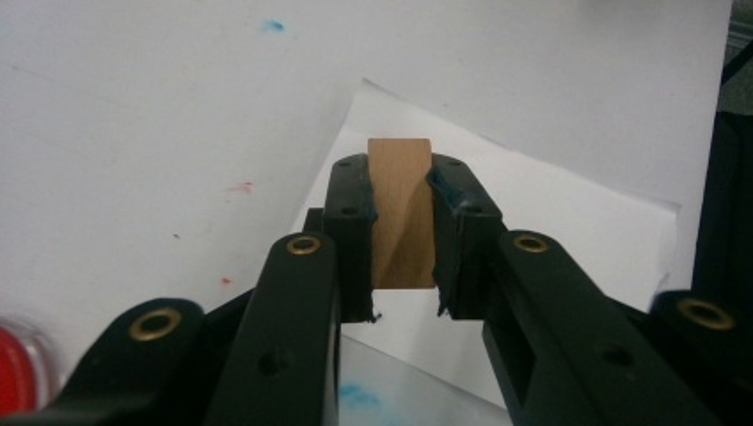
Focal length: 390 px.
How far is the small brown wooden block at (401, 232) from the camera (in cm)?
9.7
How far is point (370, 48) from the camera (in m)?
0.202
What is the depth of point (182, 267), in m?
0.167
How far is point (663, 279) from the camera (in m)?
0.162
